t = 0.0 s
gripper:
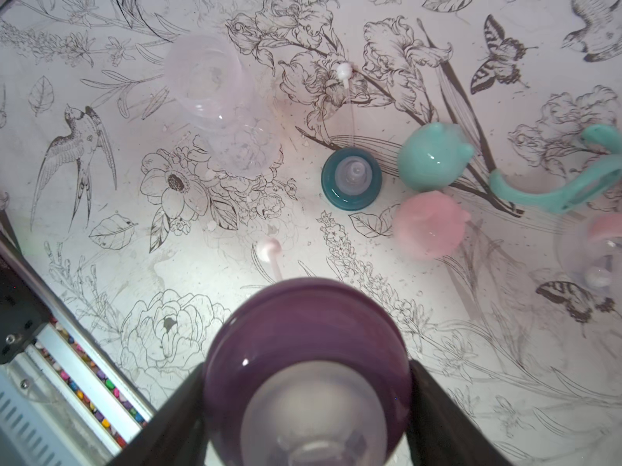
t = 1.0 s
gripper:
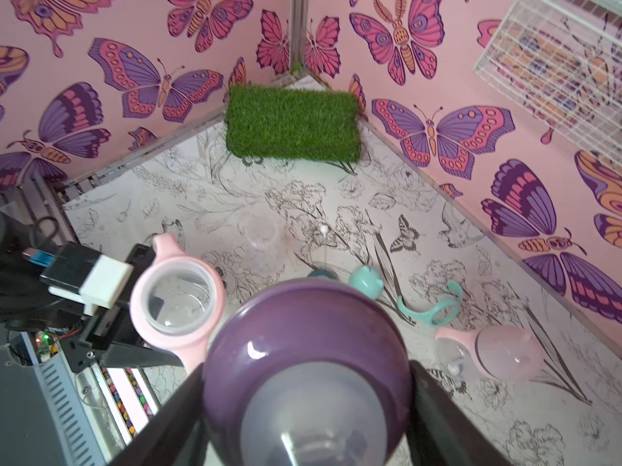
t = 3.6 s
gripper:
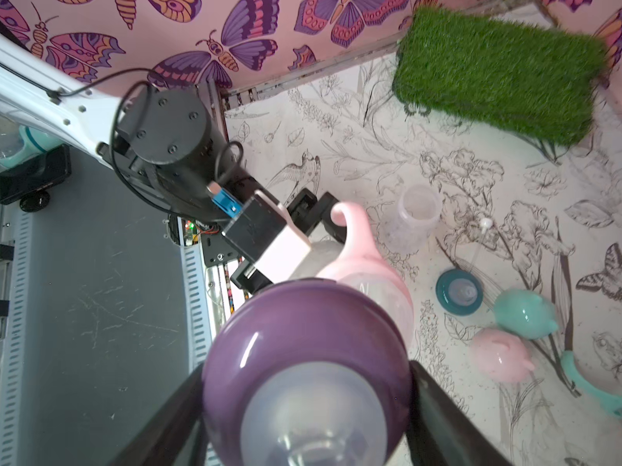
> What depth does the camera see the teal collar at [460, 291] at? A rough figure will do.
41 cm
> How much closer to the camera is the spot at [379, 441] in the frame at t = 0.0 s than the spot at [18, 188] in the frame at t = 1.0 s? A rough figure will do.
49 cm
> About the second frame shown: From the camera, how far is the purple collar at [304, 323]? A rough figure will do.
7 cm
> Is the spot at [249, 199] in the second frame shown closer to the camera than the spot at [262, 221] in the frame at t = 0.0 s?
no
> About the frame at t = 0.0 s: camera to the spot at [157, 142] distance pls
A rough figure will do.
32 cm
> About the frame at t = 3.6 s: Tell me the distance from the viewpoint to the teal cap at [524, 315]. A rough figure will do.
38 cm
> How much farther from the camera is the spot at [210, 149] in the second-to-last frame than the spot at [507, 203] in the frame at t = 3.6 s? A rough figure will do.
19 cm
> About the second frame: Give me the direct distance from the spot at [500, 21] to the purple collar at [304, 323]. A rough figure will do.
59 cm
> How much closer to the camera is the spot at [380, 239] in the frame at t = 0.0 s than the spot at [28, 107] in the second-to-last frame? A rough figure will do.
18 cm
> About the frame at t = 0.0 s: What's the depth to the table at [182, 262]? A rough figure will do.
31 cm
